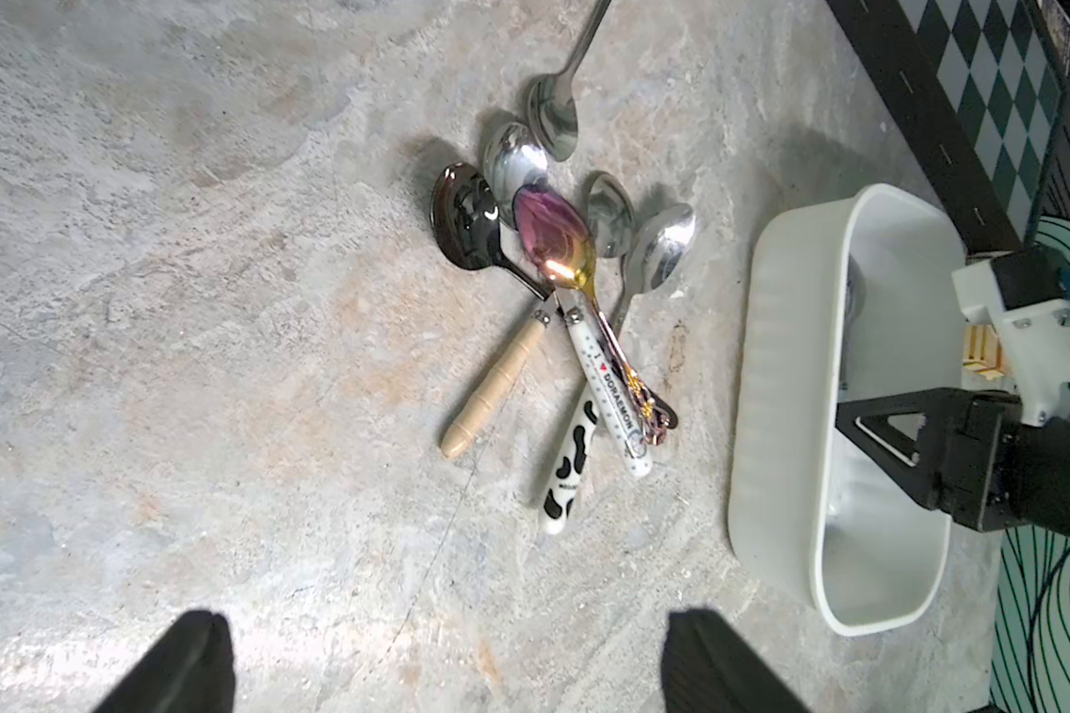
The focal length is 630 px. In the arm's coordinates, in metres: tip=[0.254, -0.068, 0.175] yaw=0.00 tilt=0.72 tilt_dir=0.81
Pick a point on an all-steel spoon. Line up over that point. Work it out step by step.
All-steel spoon: pixel (551, 113)
Spot straight below the gripper: (219, 438)
Offset right in the picture ≈ 0.155 m
Offset up in the picture ≈ 0.135 m
Picture right, in the arm's axes = (cos(yaw), sin(yaw)) = (cos(0.00), sin(0.00)) = (1.000, 0.000)
Picture up, in the arm's axes = (-sin(yaw), cos(yaw)) = (0.000, 1.000)
Move = offset right × picture right + offset up × picture up = 0.155 × (1.000, 0.000) + 0.135 × (0.000, 1.000) = (0.155, 0.135) m
Target = tip + move = (0.254, -0.068) + (0.155, 0.135) = (0.409, 0.067) m
Length of the move = √(0.155² + 0.135²) = 0.206 m
Lined up already (within 0.02 m)? 0.206 ≥ 0.02, so no
